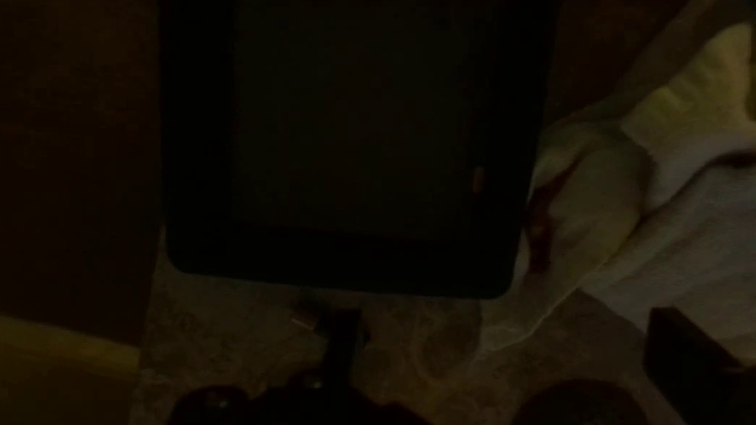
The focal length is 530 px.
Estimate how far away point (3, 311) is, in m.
0.890
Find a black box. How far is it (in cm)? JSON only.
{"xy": [346, 266], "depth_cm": 27.2}
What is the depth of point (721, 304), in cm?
29.7
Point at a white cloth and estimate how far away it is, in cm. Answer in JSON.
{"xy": [729, 204], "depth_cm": 24.8}
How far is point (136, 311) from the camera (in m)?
0.893
